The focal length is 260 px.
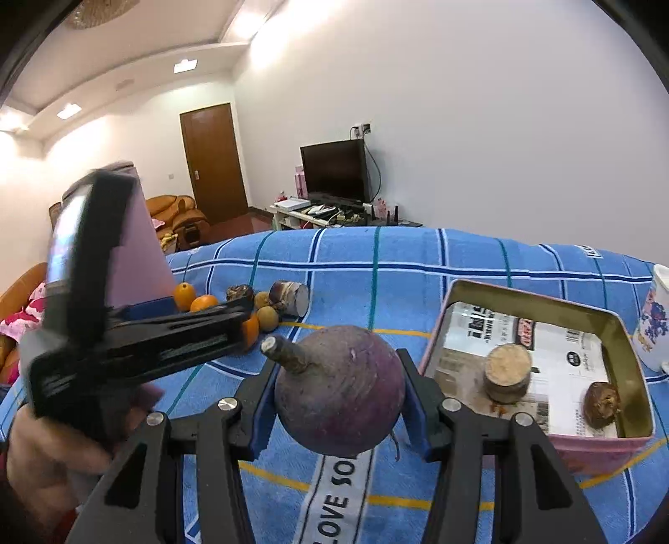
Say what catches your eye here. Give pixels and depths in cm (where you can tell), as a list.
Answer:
- round purple root (341,393): 7.7 cm
- pink tin box (583,455)
- white flowered mug (652,317)

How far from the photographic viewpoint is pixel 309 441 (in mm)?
79

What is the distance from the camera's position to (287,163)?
261.8 cm

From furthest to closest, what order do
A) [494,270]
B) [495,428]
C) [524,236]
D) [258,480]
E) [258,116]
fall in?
[258,116] → [524,236] → [494,270] → [258,480] → [495,428]

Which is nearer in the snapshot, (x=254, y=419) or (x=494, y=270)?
(x=254, y=419)

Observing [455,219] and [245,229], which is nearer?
[455,219]

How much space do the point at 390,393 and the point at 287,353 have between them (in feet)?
0.123

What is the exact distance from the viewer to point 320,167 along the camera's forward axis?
1901 millimetres

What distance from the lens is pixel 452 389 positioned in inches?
6.99

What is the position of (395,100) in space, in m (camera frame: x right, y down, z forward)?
(0.356, -1.150, 1.233)

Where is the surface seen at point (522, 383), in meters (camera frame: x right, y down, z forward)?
(0.123, 0.063, 0.130)

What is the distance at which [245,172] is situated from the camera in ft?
12.908

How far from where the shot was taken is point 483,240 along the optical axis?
271mm

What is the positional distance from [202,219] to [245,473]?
3362mm

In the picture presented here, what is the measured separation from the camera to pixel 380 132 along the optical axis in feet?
4.753

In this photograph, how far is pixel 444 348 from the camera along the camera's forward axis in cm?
21.6

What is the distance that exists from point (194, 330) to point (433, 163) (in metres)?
1.483

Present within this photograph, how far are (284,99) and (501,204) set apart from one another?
7.791 ft
